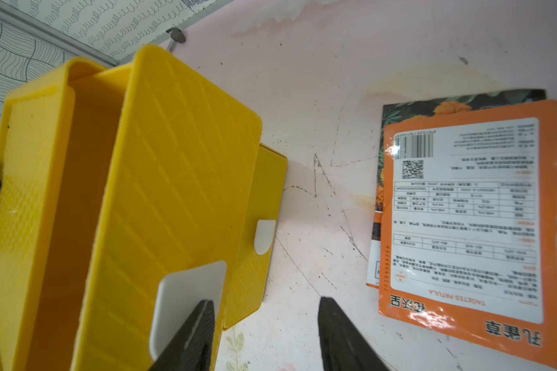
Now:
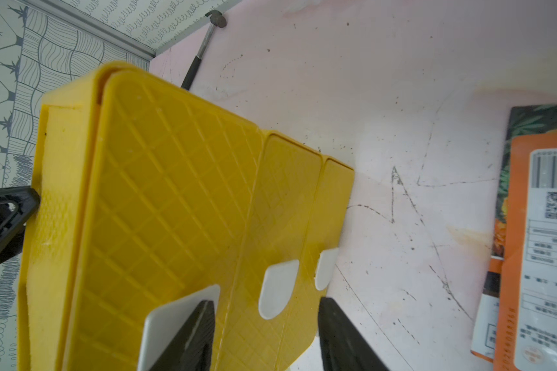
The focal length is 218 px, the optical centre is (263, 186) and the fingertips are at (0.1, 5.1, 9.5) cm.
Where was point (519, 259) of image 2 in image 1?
[390, 210]
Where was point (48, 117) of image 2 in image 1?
[11, 112]
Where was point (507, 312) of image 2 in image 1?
[385, 249]
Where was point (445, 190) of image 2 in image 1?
[348, 168]
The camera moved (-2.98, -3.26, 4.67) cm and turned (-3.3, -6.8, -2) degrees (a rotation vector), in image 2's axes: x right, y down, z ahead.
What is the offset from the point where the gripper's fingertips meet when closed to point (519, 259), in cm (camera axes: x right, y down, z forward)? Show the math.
Same point in image 1: (390, 210)
Lens distortion: small
Without the rotation = (390, 210) rotated by (3.3, 6.8, 2) degrees = (426, 204)
Parallax in x = 426 - 519 = -93 px
Pixels from centre = 426 - 263 = 163 px
Depth = (focal length × move right - pixels from centre × move ahead) / parallax = (218 × (-2.98) - 163 × 4.67) / (-93) = (-649.64 - 761.21) / (-93) = -1410.85 / (-93) = 15.2 cm
Right of the camera ≈ 17.9 cm
Down from the camera ≈ 4.8 cm
Offset = (right, down, depth) - fingertips = (17.9, 4.8, 15.2) - (0.1, 5.1, 9.5) = (17.8, -0.3, 5.7) cm
Would the fingertips close on that exact spot? no
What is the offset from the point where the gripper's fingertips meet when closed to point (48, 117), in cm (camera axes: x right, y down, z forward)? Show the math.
Same point in image 1: (11, 112)
Lens distortion: small, but non-square pixels can throw off triangulation
Depth by eye ≈ 18.7 cm
Right of the camera ≈ -18.6 cm
Down from the camera ≈ -5.5 cm
Offset = (right, down, depth) - fingertips = (-18.6, -5.5, 18.7) - (0.1, 5.1, 9.5) = (-18.7, -10.6, 9.2) cm
Would the fingertips close on that exact spot? no
